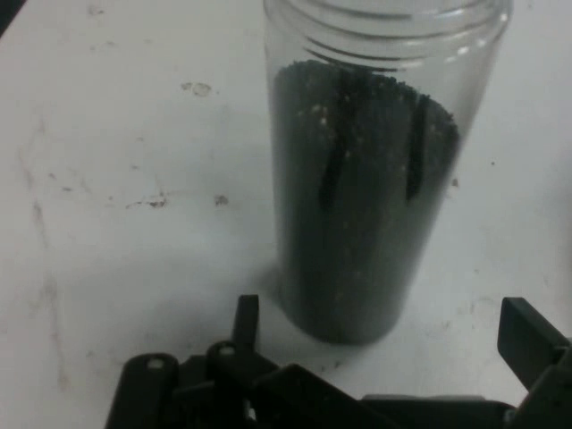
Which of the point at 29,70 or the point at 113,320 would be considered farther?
the point at 29,70

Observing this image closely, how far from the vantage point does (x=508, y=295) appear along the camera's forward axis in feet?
0.880

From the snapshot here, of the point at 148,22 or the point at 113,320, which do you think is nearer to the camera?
the point at 113,320

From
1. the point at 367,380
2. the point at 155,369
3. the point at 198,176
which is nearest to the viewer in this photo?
the point at 155,369

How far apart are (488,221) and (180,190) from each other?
0.563 feet

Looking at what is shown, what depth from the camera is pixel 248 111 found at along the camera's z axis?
348 mm

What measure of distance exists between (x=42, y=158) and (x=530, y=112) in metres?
0.302

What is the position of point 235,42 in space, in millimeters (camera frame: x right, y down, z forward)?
(-37, -124, 391)

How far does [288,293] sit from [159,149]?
0.135 m

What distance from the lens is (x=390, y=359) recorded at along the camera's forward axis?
0.816 feet

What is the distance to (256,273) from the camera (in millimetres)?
277

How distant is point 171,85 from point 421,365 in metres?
0.239

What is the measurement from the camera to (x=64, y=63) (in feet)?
1.243

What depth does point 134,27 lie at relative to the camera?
0.402m

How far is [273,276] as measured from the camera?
27.5cm

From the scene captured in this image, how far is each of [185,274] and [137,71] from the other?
16.8cm

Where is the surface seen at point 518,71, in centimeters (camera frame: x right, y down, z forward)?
(15.7, -9.7, 36.9)

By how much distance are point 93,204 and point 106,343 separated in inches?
3.41

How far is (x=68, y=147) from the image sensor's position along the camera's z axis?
1.086ft

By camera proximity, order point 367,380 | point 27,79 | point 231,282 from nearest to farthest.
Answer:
point 367,380
point 231,282
point 27,79

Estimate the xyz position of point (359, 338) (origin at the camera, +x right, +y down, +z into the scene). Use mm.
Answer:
(34, 57, 248)

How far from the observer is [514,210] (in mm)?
300

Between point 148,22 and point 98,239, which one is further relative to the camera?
point 148,22
